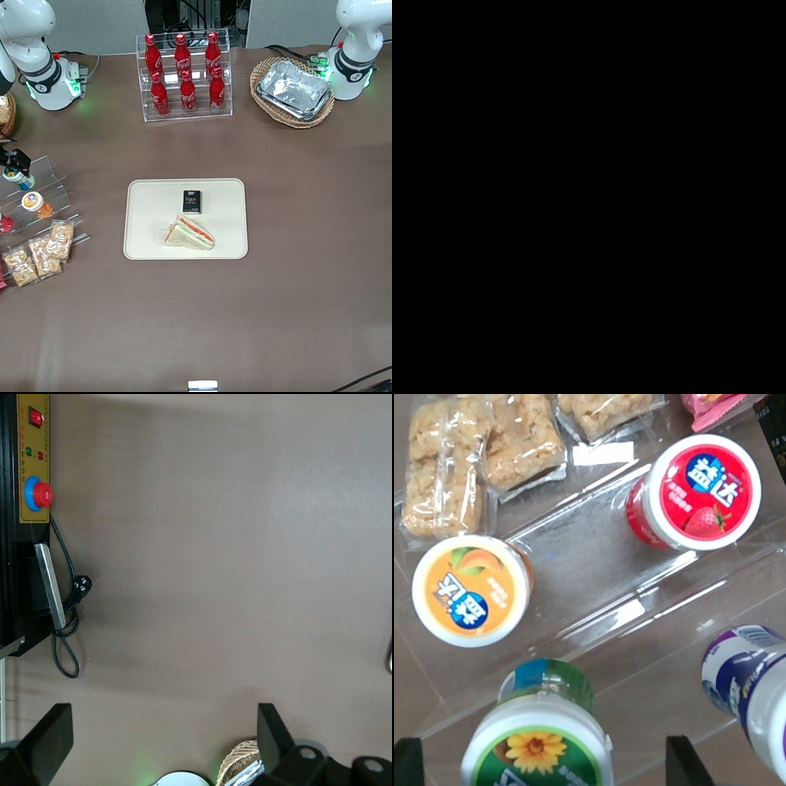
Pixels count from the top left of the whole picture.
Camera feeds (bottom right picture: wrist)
What is the two-direction offset between the gripper axis and the green gum located at <537, 770> (cm)?
Answer:
left by 0.3 centimeters and down by 0.4 centimeters
